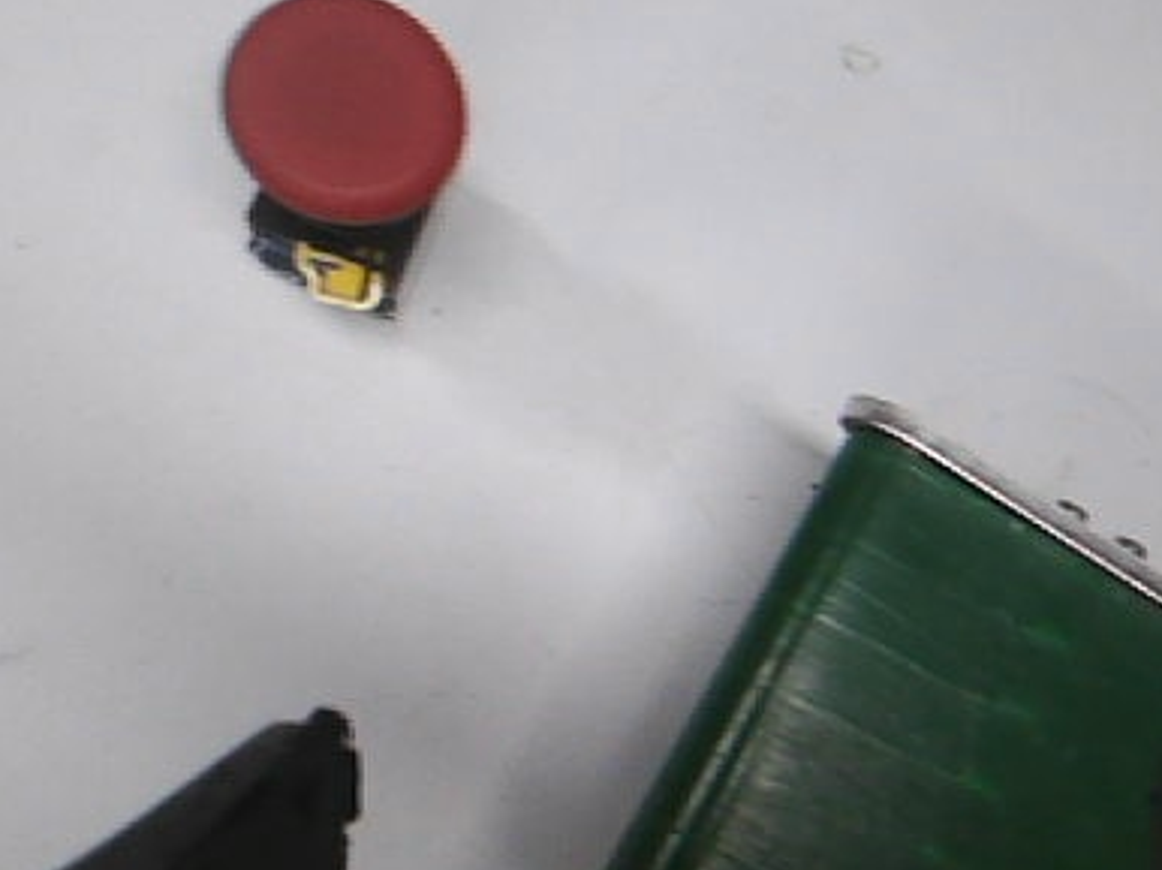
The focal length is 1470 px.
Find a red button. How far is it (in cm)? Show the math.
Position in the image: (338, 91)
Endpoints: (227, 108), (465, 108)
Size in pixels = 465 - 227 = 238 px
Actual size ~ 3.7 cm
Distance from the camera = focal length * actual size / size in pixels = 1470 * 3.7 / 238 = 22.9 cm
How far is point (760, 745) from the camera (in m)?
0.256
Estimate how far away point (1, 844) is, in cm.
29.0
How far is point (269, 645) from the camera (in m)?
0.304
